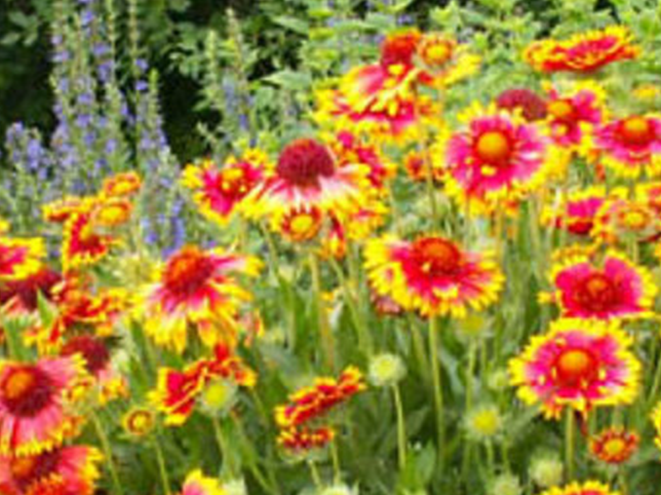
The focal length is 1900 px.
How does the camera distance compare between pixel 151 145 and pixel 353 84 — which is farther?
pixel 151 145

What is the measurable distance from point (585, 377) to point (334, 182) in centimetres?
40

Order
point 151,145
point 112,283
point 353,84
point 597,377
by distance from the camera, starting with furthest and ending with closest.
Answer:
point 151,145 → point 112,283 → point 353,84 → point 597,377

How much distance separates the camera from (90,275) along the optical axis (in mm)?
2892

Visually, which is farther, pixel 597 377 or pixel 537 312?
pixel 537 312

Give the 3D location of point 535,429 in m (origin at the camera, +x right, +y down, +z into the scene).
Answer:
(0.28, 0.25, 2.60)

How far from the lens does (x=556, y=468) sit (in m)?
2.27

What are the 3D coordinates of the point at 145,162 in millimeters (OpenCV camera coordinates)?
(-427, -195, 4406)

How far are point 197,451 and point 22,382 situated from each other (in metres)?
0.40

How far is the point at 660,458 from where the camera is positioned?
8.19ft

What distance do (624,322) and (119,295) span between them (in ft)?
2.29

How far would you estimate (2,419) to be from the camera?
2307 mm

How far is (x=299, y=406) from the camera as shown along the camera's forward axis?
90.4 inches

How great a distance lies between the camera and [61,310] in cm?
264

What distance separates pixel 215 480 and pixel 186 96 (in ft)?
18.7

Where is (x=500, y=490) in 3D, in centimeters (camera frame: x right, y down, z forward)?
(20, 29, 227)

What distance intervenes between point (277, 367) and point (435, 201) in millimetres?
412

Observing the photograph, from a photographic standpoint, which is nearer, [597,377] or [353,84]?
[597,377]

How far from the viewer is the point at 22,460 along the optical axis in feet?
7.70

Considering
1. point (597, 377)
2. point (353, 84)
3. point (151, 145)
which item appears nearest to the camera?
point (597, 377)

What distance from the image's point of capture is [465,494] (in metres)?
2.58

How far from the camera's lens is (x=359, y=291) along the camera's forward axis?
2627mm

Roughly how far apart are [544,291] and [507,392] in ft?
0.55
